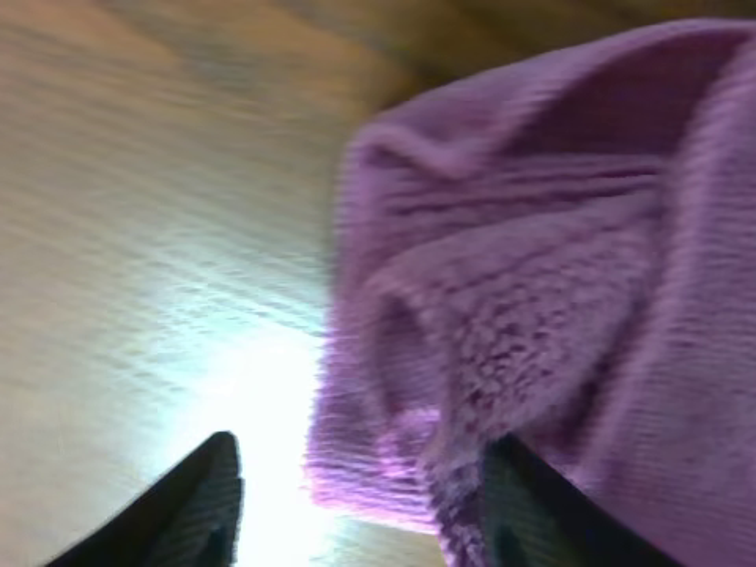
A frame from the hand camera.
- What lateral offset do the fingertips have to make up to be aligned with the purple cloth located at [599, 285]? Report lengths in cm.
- My estimate is 4.4 cm right.
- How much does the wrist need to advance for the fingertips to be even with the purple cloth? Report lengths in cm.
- About 1.1 cm along the axis.
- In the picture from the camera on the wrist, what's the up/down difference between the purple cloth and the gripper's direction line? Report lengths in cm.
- Nudge it 3.3 cm up.
